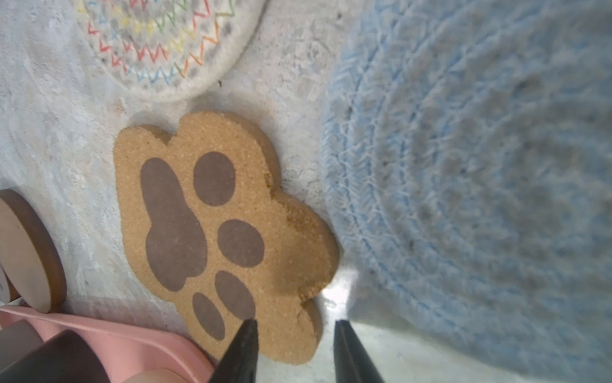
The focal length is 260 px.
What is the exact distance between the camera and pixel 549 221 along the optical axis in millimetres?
64

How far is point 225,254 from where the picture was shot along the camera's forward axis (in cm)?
11.2

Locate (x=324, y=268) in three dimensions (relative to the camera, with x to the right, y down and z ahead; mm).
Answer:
(6, 25, 93)

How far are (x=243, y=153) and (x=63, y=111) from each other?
0.132 meters

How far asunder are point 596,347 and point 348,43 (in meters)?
0.095

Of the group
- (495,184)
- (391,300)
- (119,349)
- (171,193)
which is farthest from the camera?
(119,349)

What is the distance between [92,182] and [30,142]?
0.071 metres

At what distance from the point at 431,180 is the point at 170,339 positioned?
15.7 cm

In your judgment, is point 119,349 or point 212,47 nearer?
point 212,47

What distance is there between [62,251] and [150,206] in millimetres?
147

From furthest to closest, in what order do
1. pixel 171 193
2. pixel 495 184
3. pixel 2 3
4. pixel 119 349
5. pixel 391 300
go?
pixel 119 349 → pixel 2 3 → pixel 171 193 → pixel 391 300 → pixel 495 184

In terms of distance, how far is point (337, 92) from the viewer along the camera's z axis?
0.245ft

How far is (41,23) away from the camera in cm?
13.0

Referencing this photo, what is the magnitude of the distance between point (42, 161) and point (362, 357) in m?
0.230

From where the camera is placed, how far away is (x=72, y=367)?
0.213 m

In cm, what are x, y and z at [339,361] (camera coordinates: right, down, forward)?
(1.1, 5.5, 9.3)

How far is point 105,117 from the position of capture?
0.130 meters

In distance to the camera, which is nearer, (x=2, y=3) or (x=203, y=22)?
(x=203, y=22)

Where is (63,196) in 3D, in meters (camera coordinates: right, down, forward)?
(-0.167, 0.003, 0.174)

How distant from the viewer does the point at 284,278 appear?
0.337ft

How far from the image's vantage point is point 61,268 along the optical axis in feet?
0.696

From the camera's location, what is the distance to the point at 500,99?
60 mm

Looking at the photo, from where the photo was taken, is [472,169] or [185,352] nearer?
[472,169]
